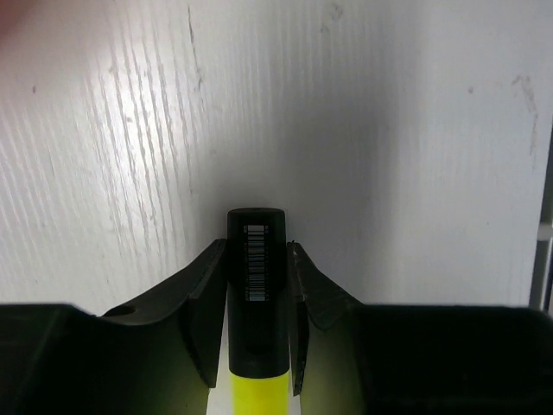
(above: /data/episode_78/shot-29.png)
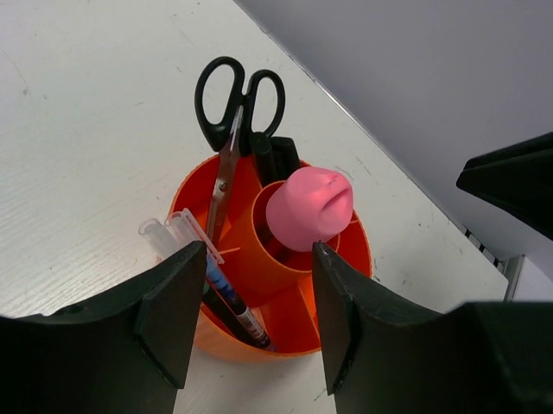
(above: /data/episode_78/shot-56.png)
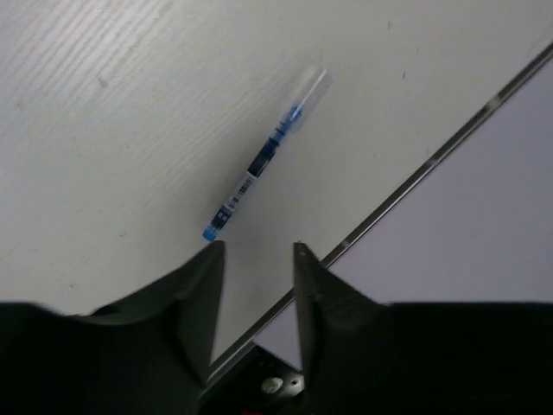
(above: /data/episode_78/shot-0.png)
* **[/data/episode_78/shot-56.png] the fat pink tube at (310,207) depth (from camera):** 17.1 cm
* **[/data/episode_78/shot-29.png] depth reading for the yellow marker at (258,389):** 14.4 cm
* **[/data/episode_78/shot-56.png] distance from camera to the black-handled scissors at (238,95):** 22.9 cm
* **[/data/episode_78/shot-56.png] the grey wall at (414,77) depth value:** 46.2 cm
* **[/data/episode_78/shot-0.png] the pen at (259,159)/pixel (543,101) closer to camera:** the pen at (259,159)
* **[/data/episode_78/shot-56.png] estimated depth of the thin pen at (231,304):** 21.3 cm
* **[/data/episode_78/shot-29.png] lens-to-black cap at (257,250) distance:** 13.8 cm
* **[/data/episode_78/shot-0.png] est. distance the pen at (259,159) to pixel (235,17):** 8.8 cm
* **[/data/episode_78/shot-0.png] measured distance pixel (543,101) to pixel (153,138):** 30.7 cm
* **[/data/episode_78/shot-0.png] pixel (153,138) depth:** 21.9 cm
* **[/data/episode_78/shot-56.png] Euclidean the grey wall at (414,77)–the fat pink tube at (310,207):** 38.6 cm
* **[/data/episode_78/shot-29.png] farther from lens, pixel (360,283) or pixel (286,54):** pixel (360,283)
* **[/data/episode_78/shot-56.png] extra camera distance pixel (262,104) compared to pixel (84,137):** 11.6 cm
